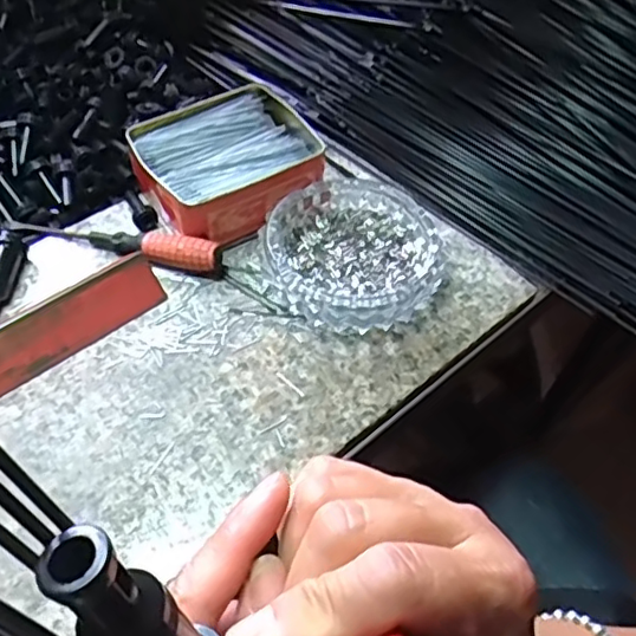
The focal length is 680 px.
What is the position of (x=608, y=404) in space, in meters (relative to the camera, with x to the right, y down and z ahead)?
(0.536, 0.160, 1.250)

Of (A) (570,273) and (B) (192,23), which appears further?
(B) (192,23)

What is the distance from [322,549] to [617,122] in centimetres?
51.8

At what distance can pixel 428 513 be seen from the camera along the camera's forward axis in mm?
187

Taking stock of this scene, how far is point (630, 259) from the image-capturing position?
1.657 ft

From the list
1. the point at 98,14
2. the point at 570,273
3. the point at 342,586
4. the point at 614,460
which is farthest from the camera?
the point at 614,460

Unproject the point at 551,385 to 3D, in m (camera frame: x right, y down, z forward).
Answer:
(0.427, 0.124, 1.237)

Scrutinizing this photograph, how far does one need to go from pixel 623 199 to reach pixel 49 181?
444 millimetres

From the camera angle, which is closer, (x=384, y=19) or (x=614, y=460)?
(x=384, y=19)

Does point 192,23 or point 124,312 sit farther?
point 192,23

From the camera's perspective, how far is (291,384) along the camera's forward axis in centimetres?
42.4

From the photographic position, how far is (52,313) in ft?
1.396

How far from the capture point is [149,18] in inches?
25.59

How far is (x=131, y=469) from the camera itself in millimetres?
384

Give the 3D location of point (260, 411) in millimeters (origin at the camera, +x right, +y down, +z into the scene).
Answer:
(-35, 57, 411)

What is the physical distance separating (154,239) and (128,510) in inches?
7.33

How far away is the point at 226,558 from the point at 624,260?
42.2 cm

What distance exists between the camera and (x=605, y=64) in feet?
1.984

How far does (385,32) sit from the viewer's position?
2.080ft

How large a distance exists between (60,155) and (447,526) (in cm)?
44.1

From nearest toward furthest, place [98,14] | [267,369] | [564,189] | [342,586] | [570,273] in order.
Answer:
1. [342,586]
2. [267,369]
3. [570,273]
4. [564,189]
5. [98,14]

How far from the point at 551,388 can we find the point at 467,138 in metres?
0.779

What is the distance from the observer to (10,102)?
21.21 inches
